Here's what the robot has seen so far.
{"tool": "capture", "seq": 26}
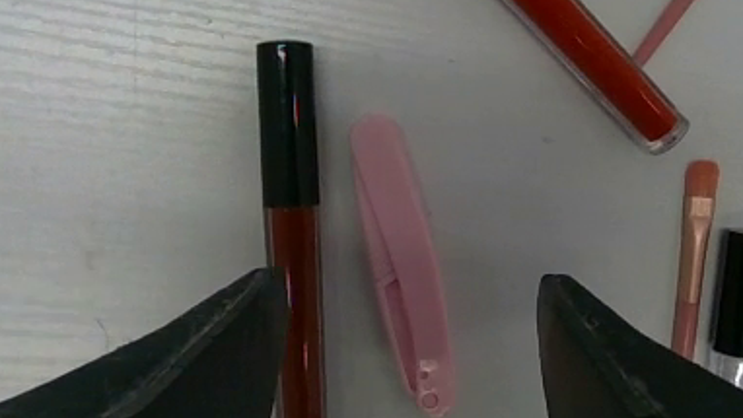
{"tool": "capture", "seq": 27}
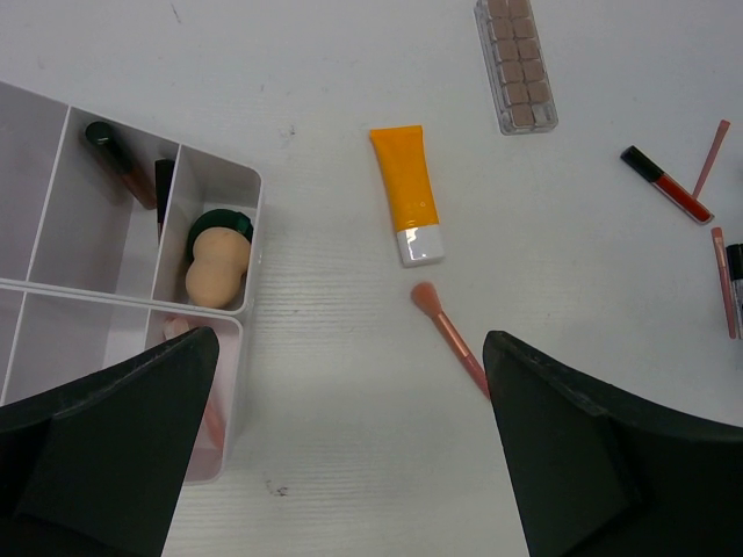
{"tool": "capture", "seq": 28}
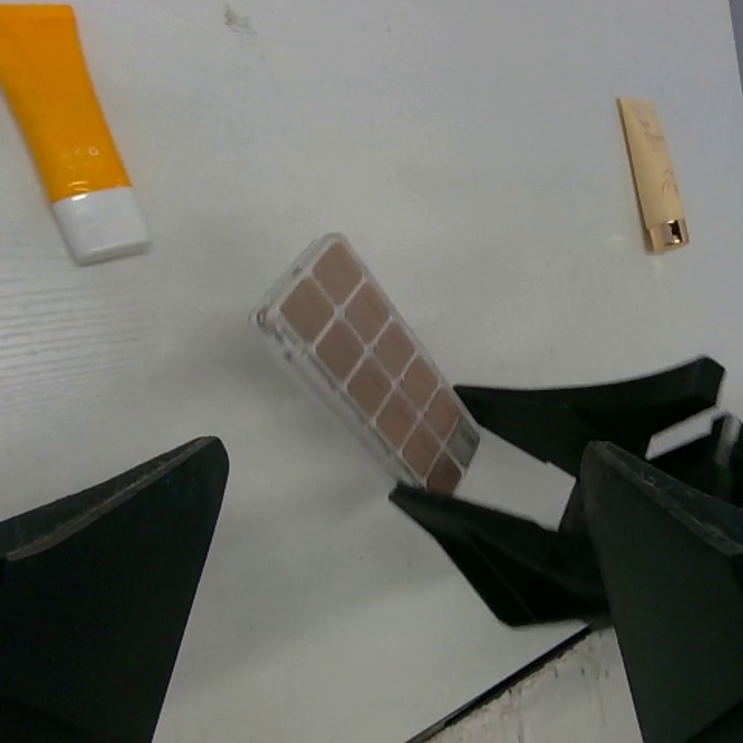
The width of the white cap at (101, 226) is 3.4cm.
